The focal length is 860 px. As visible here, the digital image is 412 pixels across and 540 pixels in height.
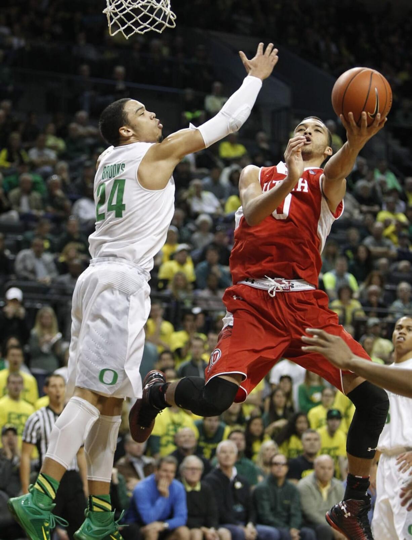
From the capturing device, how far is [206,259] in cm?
1281

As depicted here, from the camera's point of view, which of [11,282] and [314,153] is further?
[11,282]

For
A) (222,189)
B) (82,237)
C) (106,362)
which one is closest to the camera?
(106,362)

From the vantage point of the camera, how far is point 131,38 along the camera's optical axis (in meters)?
18.0

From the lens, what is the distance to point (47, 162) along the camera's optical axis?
14258 mm

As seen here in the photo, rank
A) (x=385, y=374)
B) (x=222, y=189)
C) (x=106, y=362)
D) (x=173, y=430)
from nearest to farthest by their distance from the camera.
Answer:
(x=385, y=374)
(x=106, y=362)
(x=173, y=430)
(x=222, y=189)

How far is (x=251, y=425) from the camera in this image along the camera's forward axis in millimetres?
10047

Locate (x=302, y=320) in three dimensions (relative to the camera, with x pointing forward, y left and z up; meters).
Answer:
(5.31, -0.59, -0.31)

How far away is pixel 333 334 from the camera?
5273 millimetres

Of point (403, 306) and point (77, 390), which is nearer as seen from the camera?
point (77, 390)

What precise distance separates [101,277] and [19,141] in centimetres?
980

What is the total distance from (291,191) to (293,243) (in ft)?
1.09

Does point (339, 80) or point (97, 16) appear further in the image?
point (97, 16)

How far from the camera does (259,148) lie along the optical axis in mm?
17125

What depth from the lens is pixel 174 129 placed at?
56.2 feet

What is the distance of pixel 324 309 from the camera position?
17.8 ft

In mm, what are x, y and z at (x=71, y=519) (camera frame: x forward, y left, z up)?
(7820, 1222, -2264)

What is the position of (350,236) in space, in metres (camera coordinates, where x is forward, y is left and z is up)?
(14.84, -2.48, 0.57)

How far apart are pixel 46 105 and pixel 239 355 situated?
11852 mm

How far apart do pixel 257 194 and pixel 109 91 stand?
11358mm

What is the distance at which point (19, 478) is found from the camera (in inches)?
329

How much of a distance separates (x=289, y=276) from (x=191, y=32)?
15763mm

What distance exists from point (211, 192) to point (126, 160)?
10.1m
